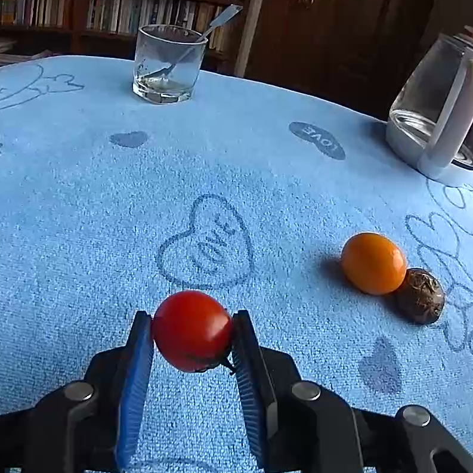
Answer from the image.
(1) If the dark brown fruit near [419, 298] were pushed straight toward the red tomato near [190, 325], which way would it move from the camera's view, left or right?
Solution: left
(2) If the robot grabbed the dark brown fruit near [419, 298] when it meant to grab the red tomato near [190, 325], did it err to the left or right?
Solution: right
